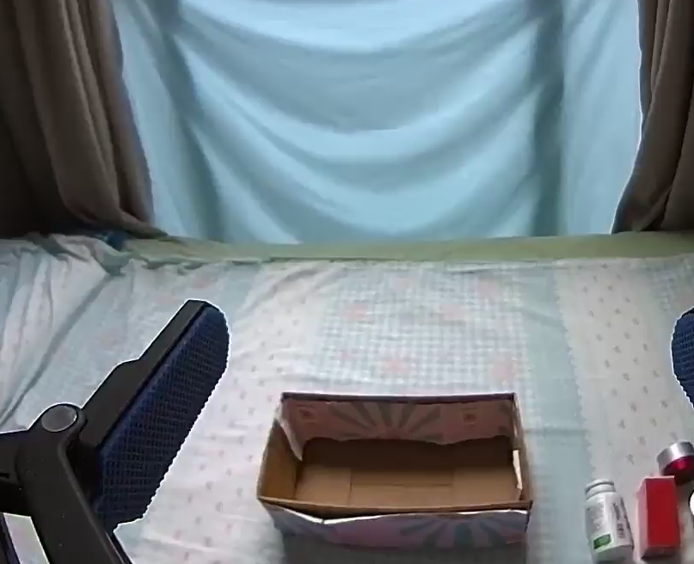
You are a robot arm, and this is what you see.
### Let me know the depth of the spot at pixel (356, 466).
71.6 centimeters.

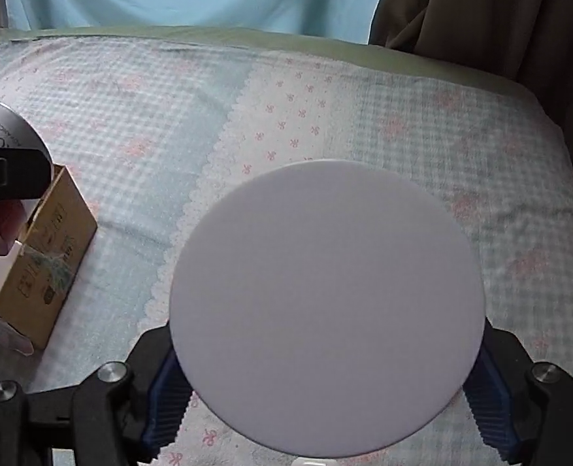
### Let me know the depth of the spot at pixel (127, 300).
38.8 centimeters.

